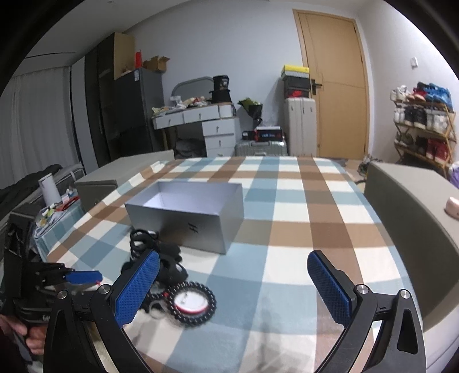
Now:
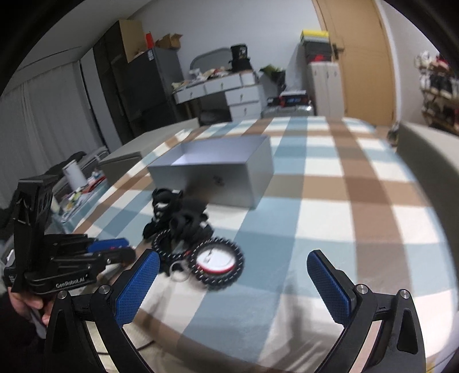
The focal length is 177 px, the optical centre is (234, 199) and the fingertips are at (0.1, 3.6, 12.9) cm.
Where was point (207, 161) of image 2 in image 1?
[182, 208]
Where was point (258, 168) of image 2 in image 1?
[230, 217]
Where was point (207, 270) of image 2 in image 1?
[183, 310]
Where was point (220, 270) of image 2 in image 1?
[195, 311]
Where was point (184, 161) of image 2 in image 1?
[160, 204]
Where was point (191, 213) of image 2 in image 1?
[168, 258]
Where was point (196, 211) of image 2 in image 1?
[172, 256]
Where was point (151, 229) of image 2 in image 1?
[129, 268]
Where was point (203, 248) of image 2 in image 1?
[179, 291]
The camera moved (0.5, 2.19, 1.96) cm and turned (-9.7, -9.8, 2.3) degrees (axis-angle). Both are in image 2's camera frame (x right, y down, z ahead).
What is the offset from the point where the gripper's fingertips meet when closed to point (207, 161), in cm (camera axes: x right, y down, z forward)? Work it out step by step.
In image 1: (182, 208)
Lens distortion: too large to triangulate
Depth by eye ≈ 33.0 cm
Right of the camera ≈ -5.2 cm
Down from the camera ≈ -7.3 cm
Offset = (right, down, depth) − fingertips = (-5.2, -7.3, 33.0) − (0.1, 3.6, 12.9) = (-5.3, -10.9, 20.1) cm
Between the fingers? no
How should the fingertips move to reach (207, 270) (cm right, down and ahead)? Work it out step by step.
In image 1: (183, 310)
Lens distortion: too large to triangulate
Depth by eye ≈ 14.7 cm
Right of the camera ≈ -2.4 cm
Down from the camera ≈ 6.3 cm
Offset = (right, down, depth) − fingertips = (-2.4, 6.3, 14.7) − (0.1, 3.6, 12.9) = (-2.5, 2.7, 1.8) cm
Between the fingers? no
